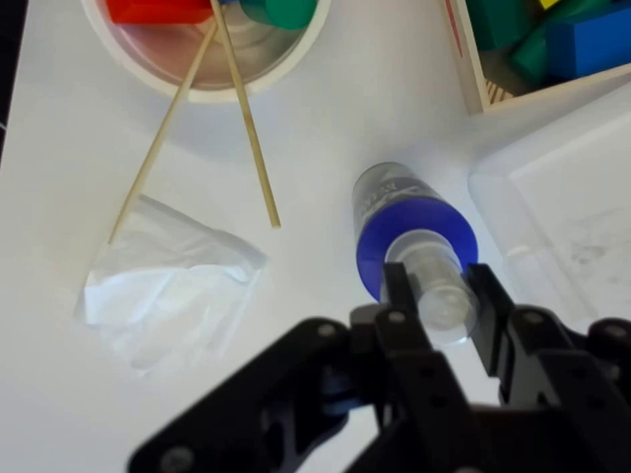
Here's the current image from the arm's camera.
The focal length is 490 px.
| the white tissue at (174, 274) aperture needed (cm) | 11.2 |
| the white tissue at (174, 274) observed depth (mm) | 361 |
